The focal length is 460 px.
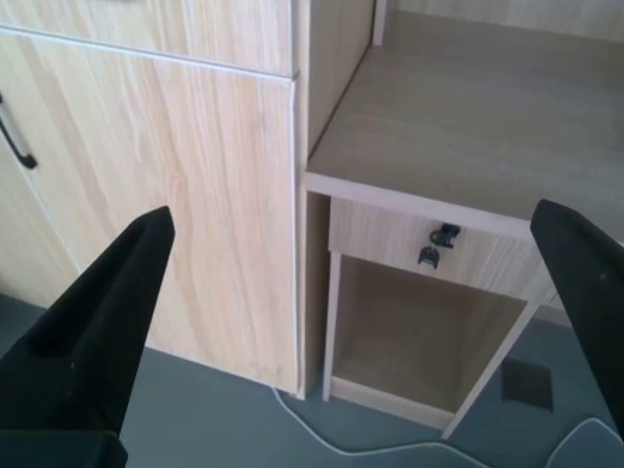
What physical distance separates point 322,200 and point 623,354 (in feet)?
1.708

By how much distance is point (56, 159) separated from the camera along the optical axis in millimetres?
612

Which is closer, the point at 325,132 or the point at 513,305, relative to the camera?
the point at 325,132

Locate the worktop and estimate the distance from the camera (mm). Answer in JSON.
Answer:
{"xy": [492, 132], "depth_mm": 569}

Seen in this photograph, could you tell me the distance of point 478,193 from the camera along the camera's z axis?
500mm

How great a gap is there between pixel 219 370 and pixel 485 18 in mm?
861

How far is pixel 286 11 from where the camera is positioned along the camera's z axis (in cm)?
39.3

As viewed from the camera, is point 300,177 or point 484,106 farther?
point 484,106

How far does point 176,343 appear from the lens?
0.904 metres

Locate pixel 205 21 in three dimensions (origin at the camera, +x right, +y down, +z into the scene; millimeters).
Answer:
(-96, -193, 419)

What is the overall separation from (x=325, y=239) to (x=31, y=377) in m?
0.614

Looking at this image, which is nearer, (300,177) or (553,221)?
(553,221)

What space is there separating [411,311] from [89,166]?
70.5cm

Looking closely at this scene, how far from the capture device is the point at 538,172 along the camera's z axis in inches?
20.71

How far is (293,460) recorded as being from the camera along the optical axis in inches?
36.13

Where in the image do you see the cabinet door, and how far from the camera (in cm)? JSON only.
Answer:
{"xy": [111, 189], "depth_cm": 62.1}

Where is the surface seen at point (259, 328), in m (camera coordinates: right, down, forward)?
(-0.087, 0.158, 0.769)

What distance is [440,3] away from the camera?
75.2 centimetres

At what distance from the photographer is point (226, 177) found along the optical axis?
21.58 inches
